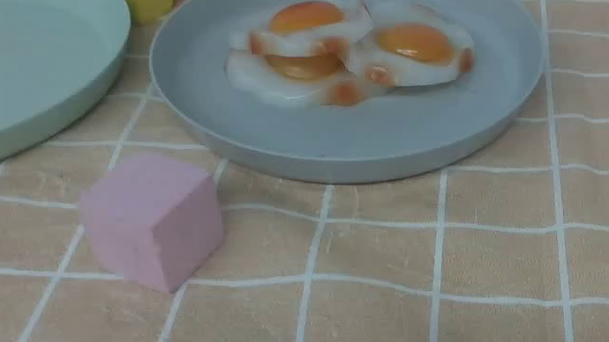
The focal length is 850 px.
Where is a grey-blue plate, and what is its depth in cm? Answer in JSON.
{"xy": [391, 138], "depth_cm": 38.5}
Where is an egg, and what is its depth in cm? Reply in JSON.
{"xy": [312, 27], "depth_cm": 41.2}
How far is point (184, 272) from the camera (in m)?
0.320
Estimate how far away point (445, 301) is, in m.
0.314
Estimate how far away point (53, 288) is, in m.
0.321
